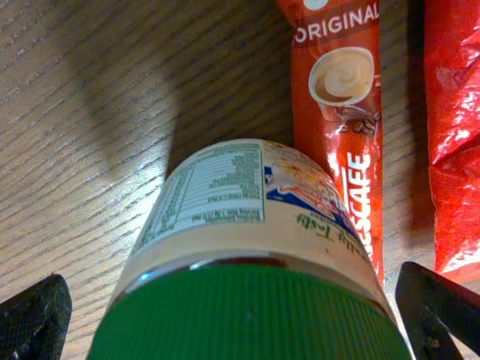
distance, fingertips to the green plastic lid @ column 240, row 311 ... 4.4 cm
